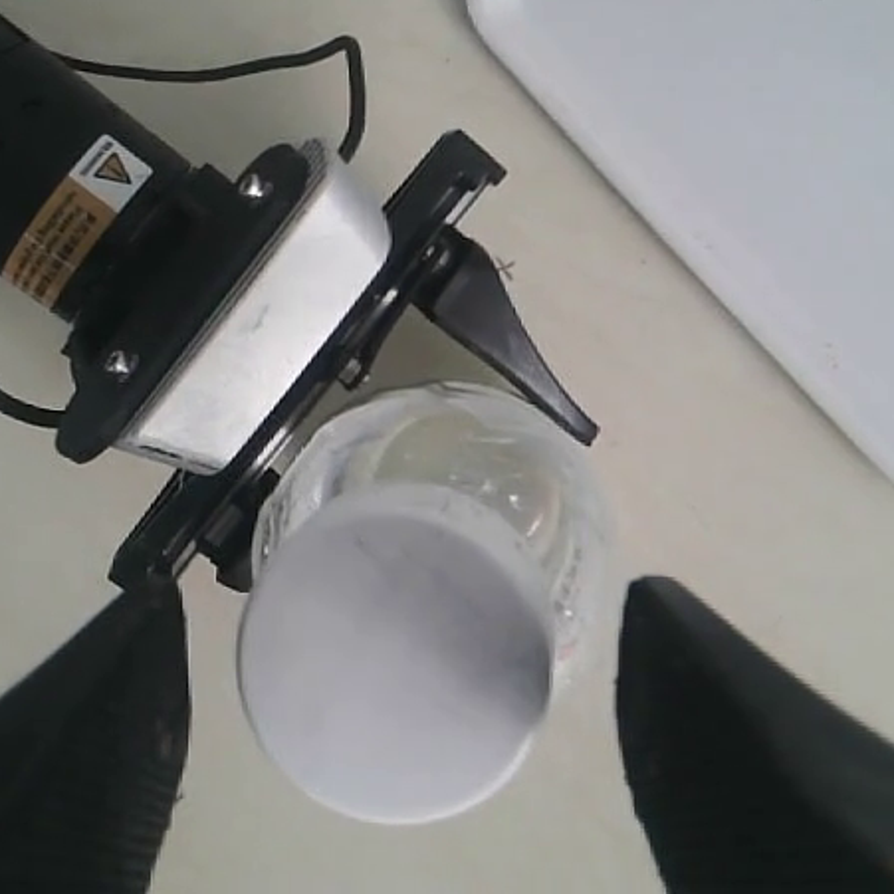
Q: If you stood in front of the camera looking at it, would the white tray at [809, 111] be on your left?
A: Yes
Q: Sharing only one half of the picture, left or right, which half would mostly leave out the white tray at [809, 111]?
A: Left
